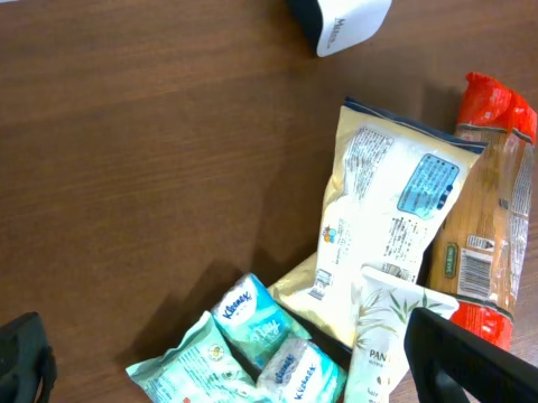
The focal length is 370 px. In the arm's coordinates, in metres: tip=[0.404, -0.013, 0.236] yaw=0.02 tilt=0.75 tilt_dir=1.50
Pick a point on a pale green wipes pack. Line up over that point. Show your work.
Pale green wipes pack: pixel (196, 374)
Going straight down, the gripper lands at: (206, 318)
Offset right in the image ≈ -0.008 m
Offset up in the image ≈ -0.043 m
Image right, in the arm's axes = (cos(yaw), sin(yaw)) = (cos(0.02), sin(0.02)) = (1.000, 0.020)
Image up, in the arm's axes = (-sin(yaw), cos(yaw)) = (-0.020, 1.000)
Move = offset right × image right + offset up × image up = -0.008 × (1.000, 0.020) + (-0.043) × (-0.020, 1.000) = (-0.007, -0.043) m
New position = tip + move = (0.404, -0.013) + (-0.007, -0.043) = (0.397, -0.056) m
Length of the move = √((-0.007)² + (-0.043)²) = 0.044 m
Lined up before moving (within 0.02 m)? 0.044 ≥ 0.02, so no
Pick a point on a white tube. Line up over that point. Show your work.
White tube: pixel (390, 297)
Going straight down, the gripper lands at: (206, 318)
Offset right in the image ≈ 0.151 m
Offset up in the image ≈ 0.018 m
Image right, in the arm's axes = (cos(yaw), sin(yaw)) = (cos(0.02), sin(0.02)) = (1.000, 0.020)
Image up, in the arm's axes = (-sin(yaw), cos(yaw)) = (-0.020, 1.000)
Move = offset right × image right + offset up × image up = 0.151 × (1.000, 0.020) + 0.018 × (-0.020, 1.000) = (0.151, 0.021) m
New position = tip + move = (0.404, -0.013) + (0.151, 0.021) = (0.555, 0.008) m
Length of the move = √(0.151² + 0.021²) = 0.152 m
Lined up before moving (within 0.02 m)? 0.152 ≥ 0.02, so no
